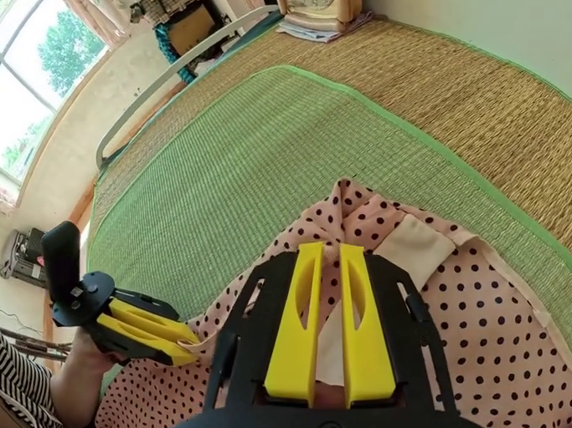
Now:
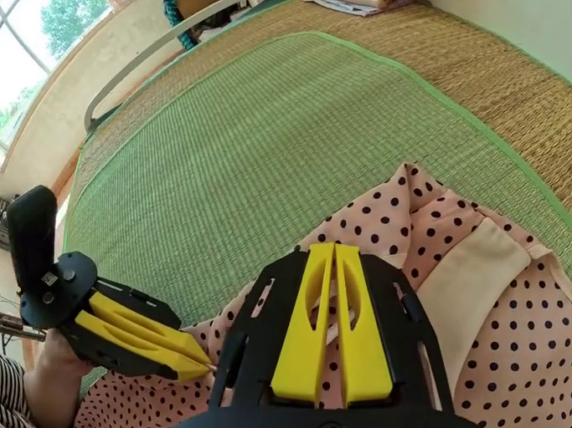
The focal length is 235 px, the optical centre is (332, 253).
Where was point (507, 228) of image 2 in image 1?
[429, 221]
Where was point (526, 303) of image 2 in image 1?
[457, 286]
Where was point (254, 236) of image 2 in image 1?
[235, 250]
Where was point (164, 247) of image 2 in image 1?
[171, 264]
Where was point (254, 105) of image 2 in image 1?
[234, 142]
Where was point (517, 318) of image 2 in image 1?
[448, 299]
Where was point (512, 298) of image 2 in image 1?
[441, 282]
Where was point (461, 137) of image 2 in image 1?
[397, 146]
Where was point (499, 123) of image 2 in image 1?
[436, 125]
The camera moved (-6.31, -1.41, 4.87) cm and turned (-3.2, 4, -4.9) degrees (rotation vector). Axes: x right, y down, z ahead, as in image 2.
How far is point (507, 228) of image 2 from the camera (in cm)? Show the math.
Same point in image 1: (429, 221)
Lens distortion: too large to triangulate
Estimated depth ≈ 15.4 cm
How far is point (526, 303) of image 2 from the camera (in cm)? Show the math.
Same point in image 1: (457, 286)
Lens distortion: too large to triangulate
Estimated depth ≈ 14.8 cm
